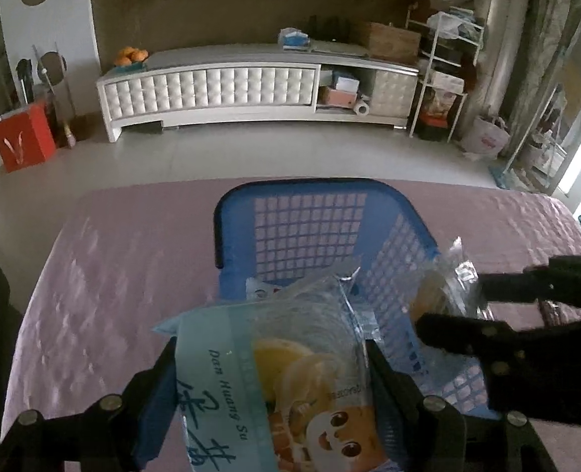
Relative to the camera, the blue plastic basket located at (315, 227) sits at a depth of 0.30 m.
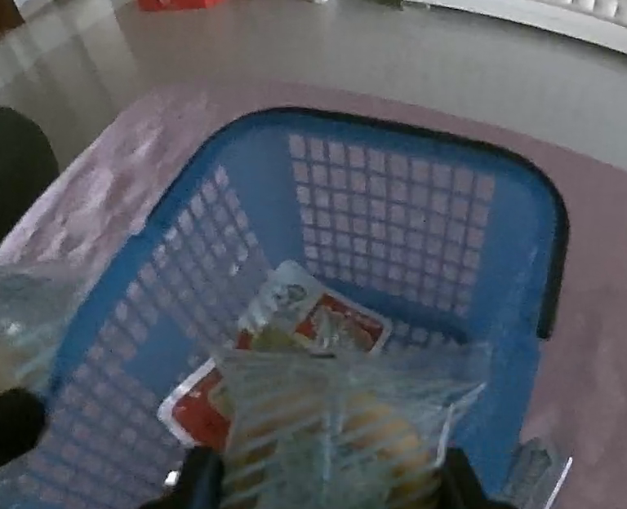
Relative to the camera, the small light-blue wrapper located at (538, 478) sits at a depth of 0.21 m.
